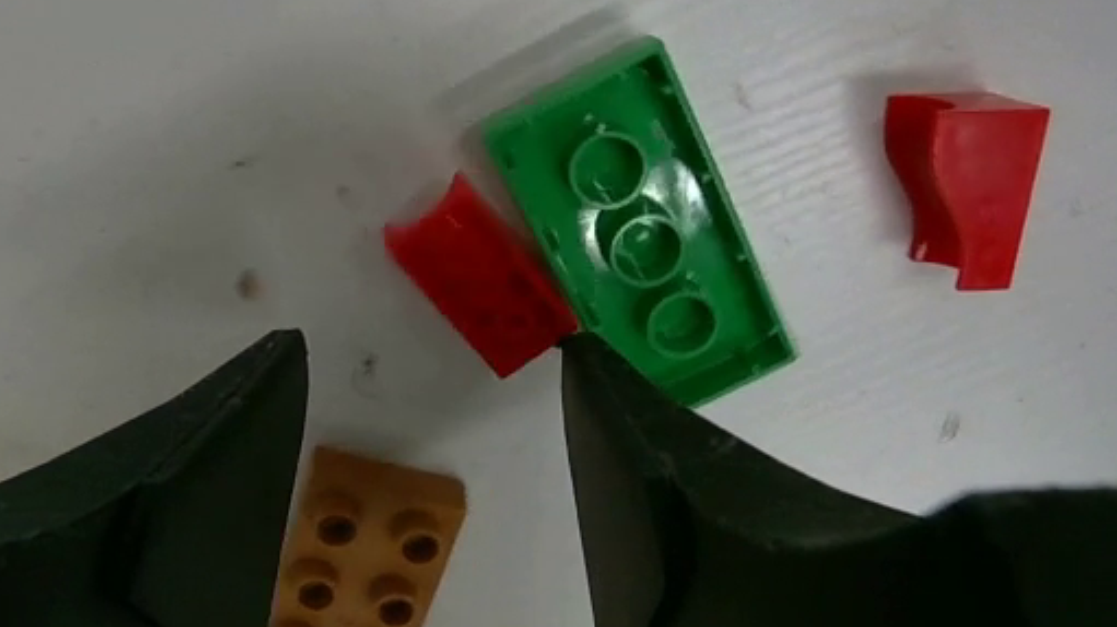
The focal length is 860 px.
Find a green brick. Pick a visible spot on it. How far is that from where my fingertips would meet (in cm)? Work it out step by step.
Where the fingertips would meet: at (427, 350), depth ≈ 14.9 cm
Green brick: at (602, 158), depth ≈ 14.1 cm
Ahead = object depth - fingertip depth = 14.1 - 14.9 = -0.8 cm
Right of the fingertips ≈ 2.9 cm
Down from the fingertips ≈ -3.2 cm
Straight-line distance = √(ahead² + right² + down²) = √((-0.8)² + 2.9² + (-3.2)²) = 4.4 cm
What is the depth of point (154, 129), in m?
0.14
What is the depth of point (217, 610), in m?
0.10
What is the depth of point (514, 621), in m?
0.19
